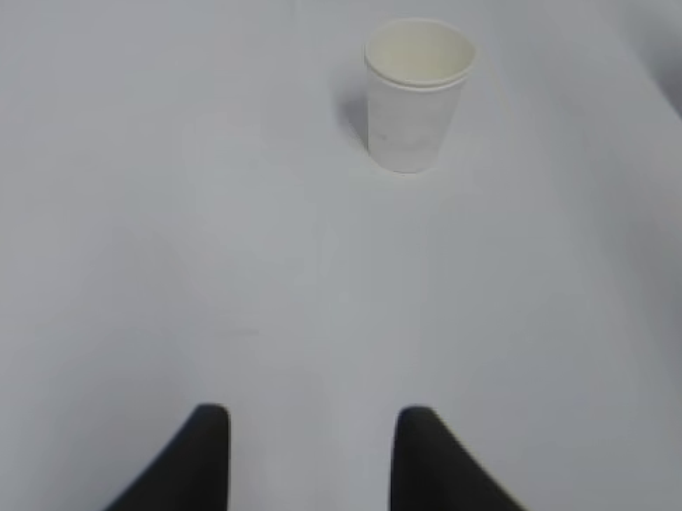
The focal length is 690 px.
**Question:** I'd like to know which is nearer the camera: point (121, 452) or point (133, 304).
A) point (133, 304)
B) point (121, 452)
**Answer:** B) point (121, 452)

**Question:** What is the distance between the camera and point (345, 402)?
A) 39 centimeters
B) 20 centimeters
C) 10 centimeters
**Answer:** A) 39 centimeters

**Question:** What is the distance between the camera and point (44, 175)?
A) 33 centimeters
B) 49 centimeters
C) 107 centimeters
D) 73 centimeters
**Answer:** B) 49 centimeters

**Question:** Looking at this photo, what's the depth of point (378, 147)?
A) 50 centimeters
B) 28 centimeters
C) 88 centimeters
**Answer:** A) 50 centimeters

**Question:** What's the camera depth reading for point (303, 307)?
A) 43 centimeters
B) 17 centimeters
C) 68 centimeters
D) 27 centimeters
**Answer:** A) 43 centimeters

